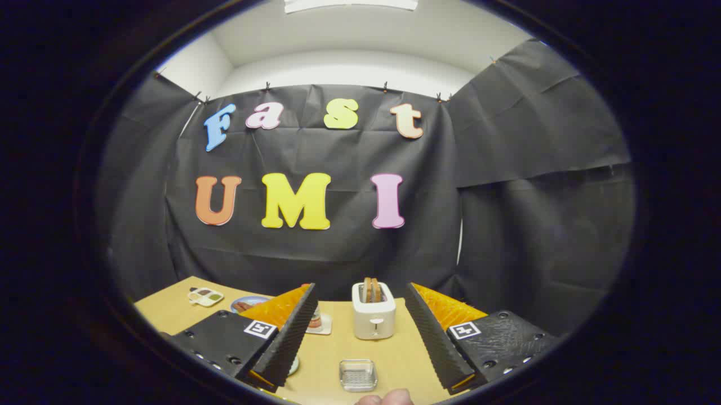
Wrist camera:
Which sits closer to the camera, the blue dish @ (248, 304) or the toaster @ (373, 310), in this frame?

the toaster

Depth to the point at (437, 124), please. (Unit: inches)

~36.0in

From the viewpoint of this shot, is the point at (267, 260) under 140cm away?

yes

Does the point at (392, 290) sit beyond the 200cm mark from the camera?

no

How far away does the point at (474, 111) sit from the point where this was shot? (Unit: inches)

~27.3in

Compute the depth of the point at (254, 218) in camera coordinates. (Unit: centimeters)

~77.8cm

